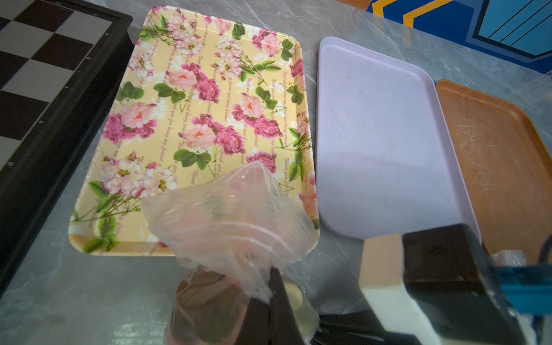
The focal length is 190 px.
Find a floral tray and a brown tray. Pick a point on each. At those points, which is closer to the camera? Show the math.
Floral tray: at (210, 107), depth: about 23.1 cm
Brown tray: at (497, 159), depth: about 32.2 cm
Depths: 23.1 < 32.2
Answer: floral tray
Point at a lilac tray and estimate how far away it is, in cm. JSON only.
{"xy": [392, 186], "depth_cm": 25.1}
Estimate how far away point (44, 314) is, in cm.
13.8
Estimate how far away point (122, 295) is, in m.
0.15
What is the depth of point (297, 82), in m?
0.28
